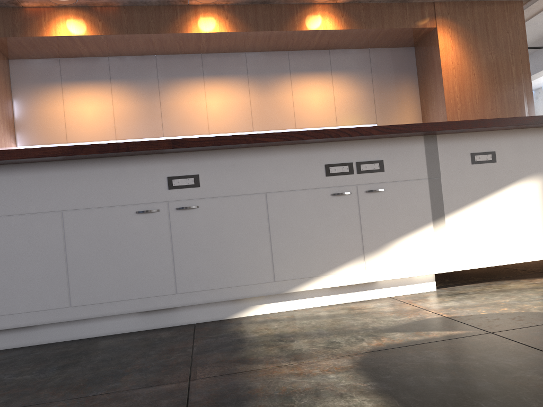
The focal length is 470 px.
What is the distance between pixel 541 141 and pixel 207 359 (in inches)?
93.0

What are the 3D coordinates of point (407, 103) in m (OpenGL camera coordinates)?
(1.38, 1.32, -5.58)

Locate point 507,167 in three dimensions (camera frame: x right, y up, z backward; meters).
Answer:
(1.29, 0.28, -2.82)

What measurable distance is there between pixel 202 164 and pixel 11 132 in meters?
3.25

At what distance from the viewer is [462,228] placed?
9.02ft

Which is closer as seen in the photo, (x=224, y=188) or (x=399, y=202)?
(x=224, y=188)

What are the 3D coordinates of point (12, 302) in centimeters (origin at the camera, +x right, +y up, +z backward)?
(-136, -44, -229)

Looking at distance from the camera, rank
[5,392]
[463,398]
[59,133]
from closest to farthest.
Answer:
[463,398] < [5,392] < [59,133]

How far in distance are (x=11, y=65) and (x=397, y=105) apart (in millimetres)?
4191

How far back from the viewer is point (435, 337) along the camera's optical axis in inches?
69.5

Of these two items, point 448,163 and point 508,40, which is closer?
point 448,163

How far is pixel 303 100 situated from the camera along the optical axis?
535 centimetres

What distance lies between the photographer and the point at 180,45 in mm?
4874

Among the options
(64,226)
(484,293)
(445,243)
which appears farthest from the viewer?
(445,243)

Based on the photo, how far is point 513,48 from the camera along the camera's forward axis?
17.2ft

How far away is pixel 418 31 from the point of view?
16.9 feet

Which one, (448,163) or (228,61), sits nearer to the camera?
(448,163)

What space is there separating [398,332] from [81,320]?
5.22 feet

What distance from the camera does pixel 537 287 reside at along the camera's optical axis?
2545 mm

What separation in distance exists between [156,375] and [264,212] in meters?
1.12

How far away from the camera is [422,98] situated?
18.2 feet

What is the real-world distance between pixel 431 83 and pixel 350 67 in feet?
3.09

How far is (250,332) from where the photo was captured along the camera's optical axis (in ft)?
7.07
